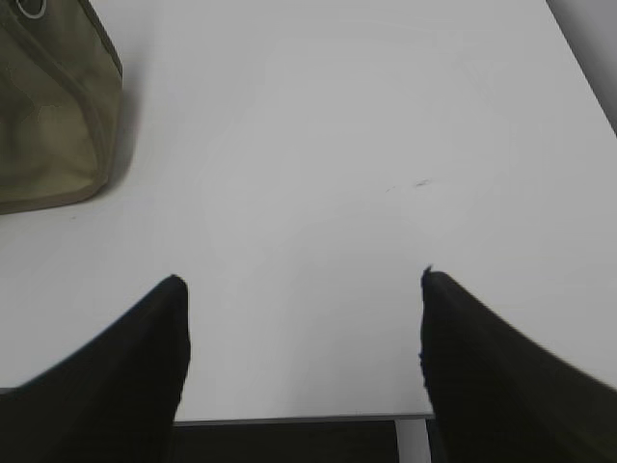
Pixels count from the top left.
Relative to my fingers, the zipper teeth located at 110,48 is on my left.
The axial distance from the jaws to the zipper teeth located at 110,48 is 378 millimetres.
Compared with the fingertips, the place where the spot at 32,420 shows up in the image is lower.
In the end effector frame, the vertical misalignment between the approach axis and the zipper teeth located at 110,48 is 29 millimetres up.
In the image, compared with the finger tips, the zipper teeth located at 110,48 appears higher.
